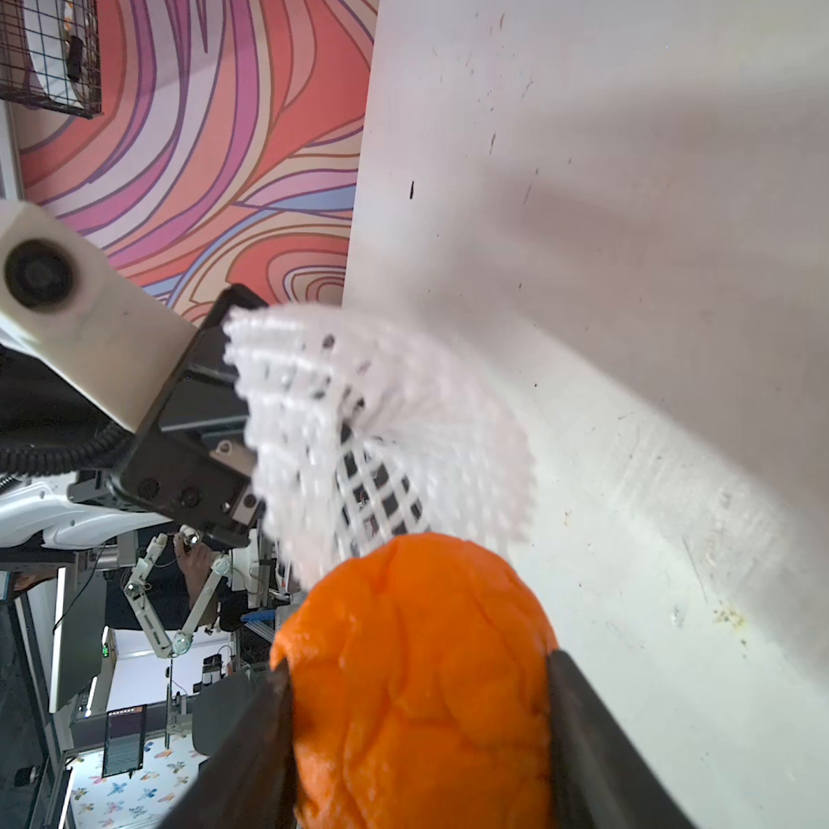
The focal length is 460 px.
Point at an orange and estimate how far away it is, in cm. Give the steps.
Location: (417, 643)
Opposite edges: (291, 681), (546, 681)
Size in pixels = 546 - 291 = 255 px
True size: about 4.1 cm
Depth = focal length * true size / size in pixels = 460 * 4.1 / 255 = 7.4 cm
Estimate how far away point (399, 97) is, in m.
0.44
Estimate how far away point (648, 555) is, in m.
0.18
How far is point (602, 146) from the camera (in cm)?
20.2
